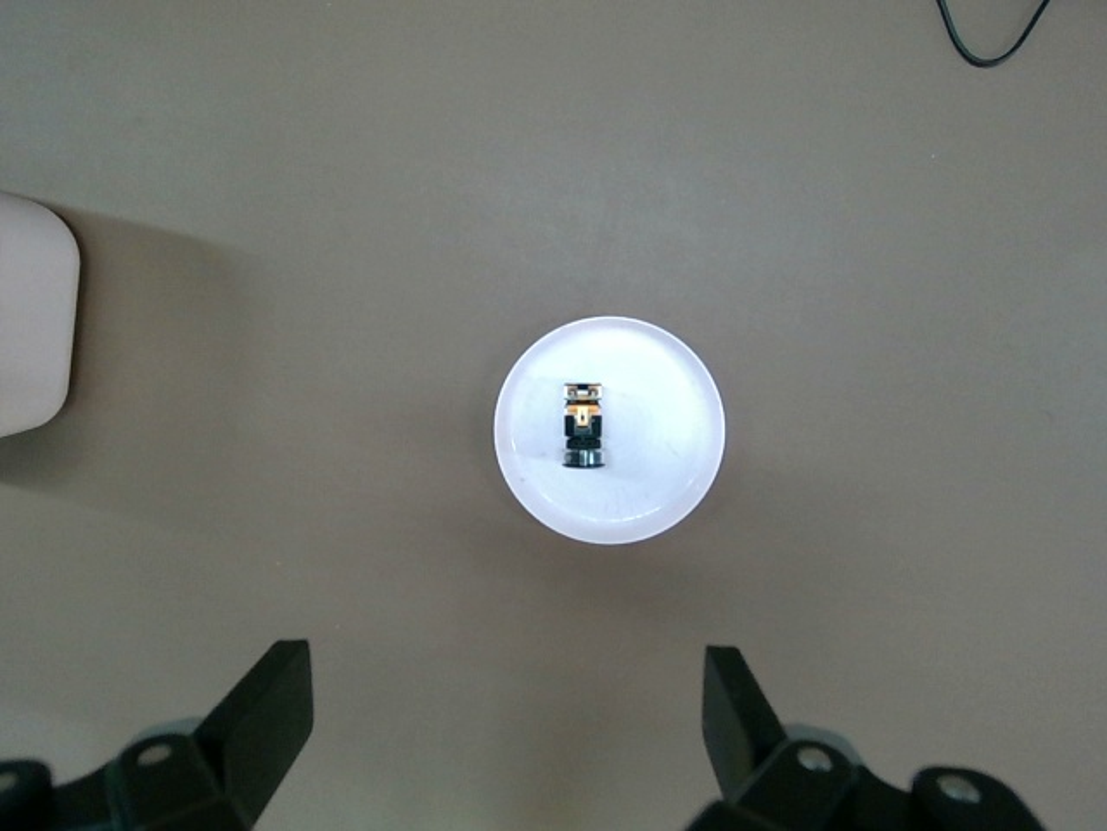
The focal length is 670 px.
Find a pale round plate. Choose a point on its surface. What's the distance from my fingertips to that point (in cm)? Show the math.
Where the fingertips would meet: pixel (513, 662), depth ≈ 16.4 cm
Pale round plate: pixel (663, 407), depth ≈ 54.7 cm
Ahead = object depth - fingertip depth = 54.7 - 16.4 = 38.3 cm
Right of the fingertips ≈ 9.7 cm
Down from the fingertips ≈ -6.8 cm
Straight-line distance = √(ahead² + right² + down²) = √(38.3² + 9.7² + (-6.8)²) = 40.1 cm
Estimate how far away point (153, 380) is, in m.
0.586
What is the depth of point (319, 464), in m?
0.584
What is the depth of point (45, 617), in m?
0.629
